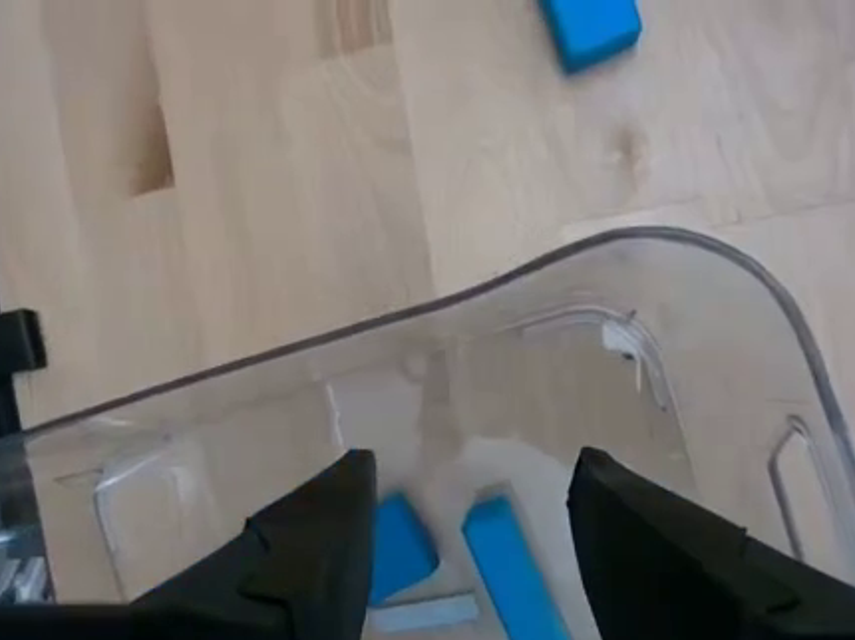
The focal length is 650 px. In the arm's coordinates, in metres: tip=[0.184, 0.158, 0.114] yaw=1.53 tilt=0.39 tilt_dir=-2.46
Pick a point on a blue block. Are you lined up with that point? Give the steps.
Blue block: at (527, 613)
Spot straight below the gripper: (543, 390)
Offset right in the image ≈ -0.001 m
Offset up in the image ≈ -0.071 m
Image right, in the arm's axes = (cos(yaw), sin(yaw)) = (cos(1.53), sin(1.53)) = (0.041, 0.999)
Image up, in the arm's axes = (-sin(yaw), cos(yaw)) = (-0.999, 0.041)
Move = offset right · image right + offset up · image up = -0.001 · (0.041, 0.999) + (-0.071) · (-0.999, 0.041) = (0.071, -0.004) m
Goal = tip + move = (0.184, 0.158) + (0.071, -0.004) = (0.255, 0.154) m
Length of the move = √(0.071² + (-0.004)²) = 0.071 m
Lined up (within 0.02 m)? 0.071 ≥ 0.02, so no
